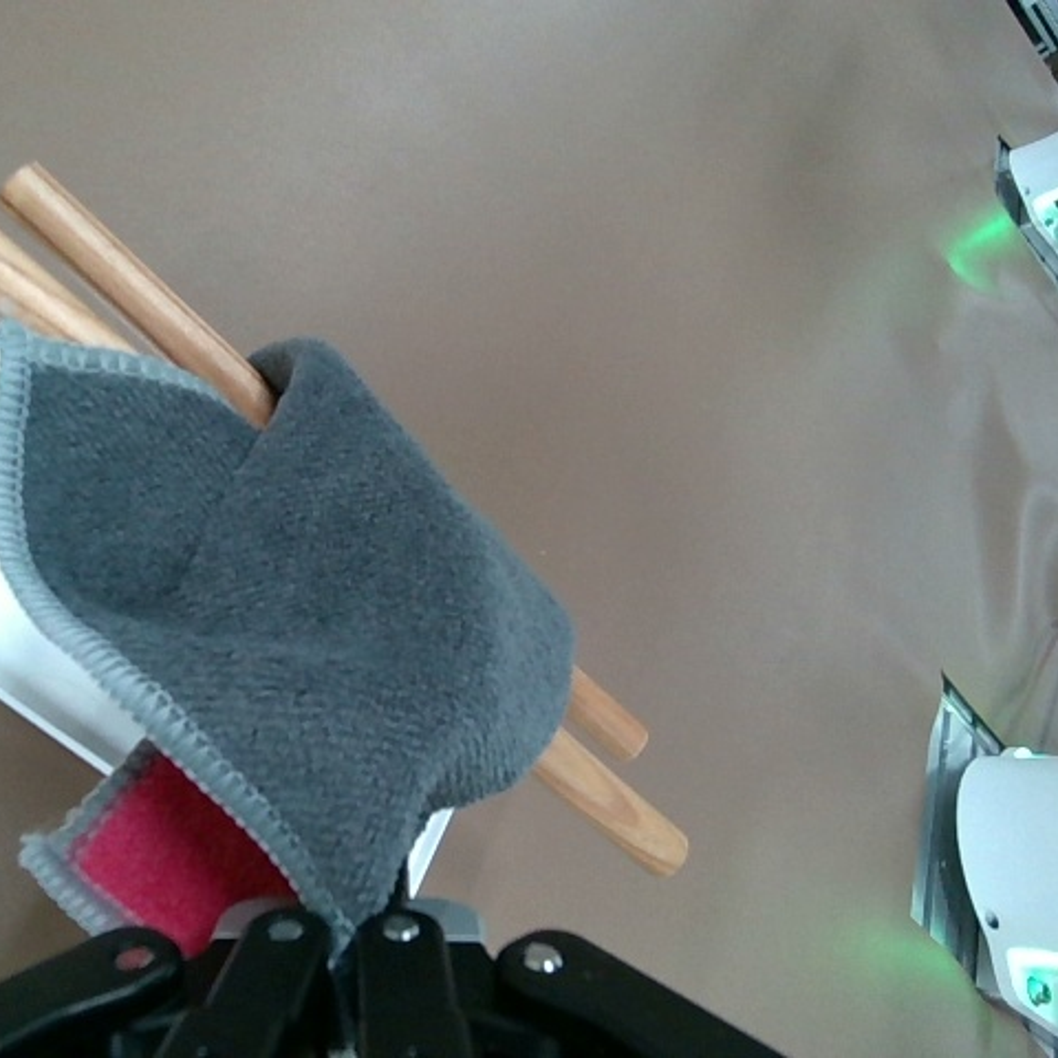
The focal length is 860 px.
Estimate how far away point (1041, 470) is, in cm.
89.0
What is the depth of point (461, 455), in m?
0.41
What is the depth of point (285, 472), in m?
0.19
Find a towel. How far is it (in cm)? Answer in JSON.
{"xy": [338, 660], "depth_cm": 16.0}
